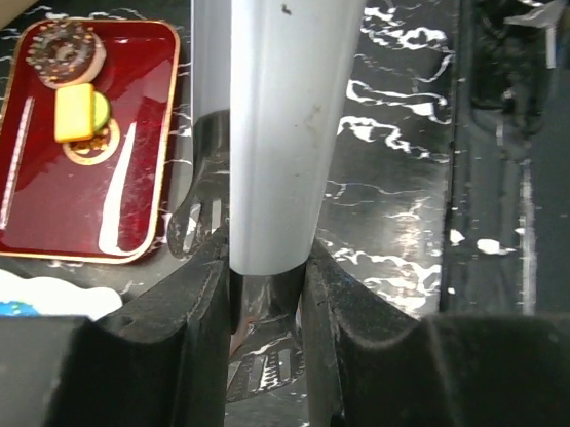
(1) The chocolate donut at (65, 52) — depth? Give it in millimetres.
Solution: The chocolate donut at (65, 52) sits about 435 millimetres away.
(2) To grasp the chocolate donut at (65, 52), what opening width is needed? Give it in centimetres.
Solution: roughly 7.3 centimetres
